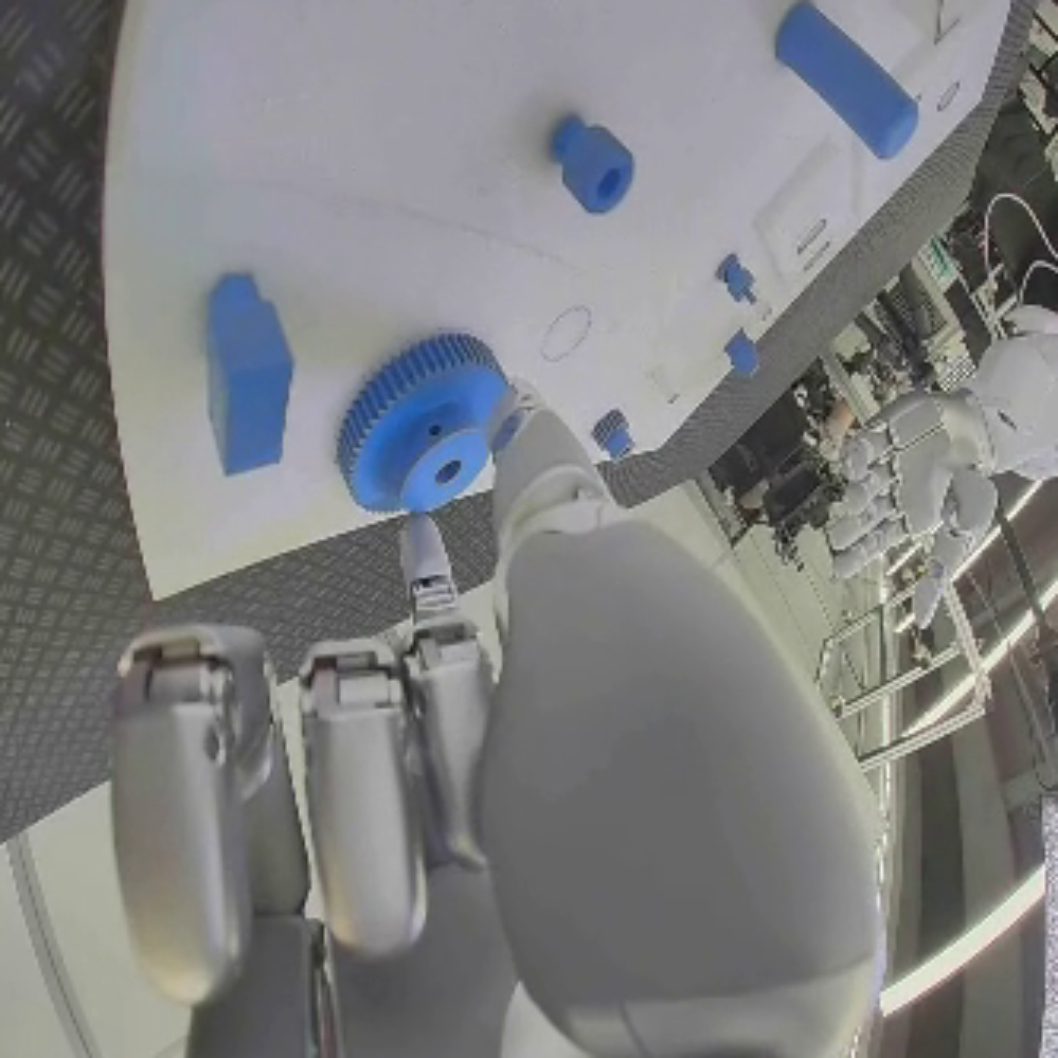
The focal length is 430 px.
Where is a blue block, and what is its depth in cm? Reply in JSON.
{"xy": [246, 347], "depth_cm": 5.5}
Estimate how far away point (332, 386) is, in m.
0.10
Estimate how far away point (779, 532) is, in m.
1.64
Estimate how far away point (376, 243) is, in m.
0.07
